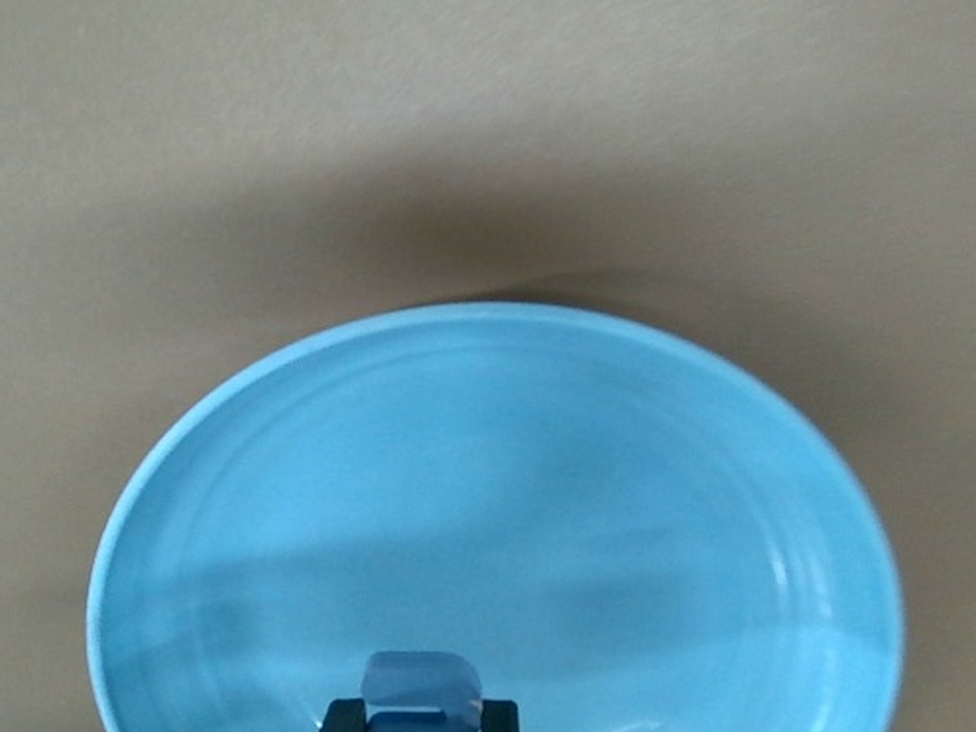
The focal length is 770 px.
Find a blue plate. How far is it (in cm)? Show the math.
Position in the image: (551, 494)
Edges: (98, 549), (897, 599)
Apparent size = √((897 − 98)² + (599 − 549)²) = 801 px
Real size ≈ 18.2 cm
Distance = focal length × real size ÷ apparent size = 770 × 18.2 ÷ 801 = 17.5 cm
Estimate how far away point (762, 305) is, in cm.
17.4
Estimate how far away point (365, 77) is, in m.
0.16
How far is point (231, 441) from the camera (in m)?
0.17
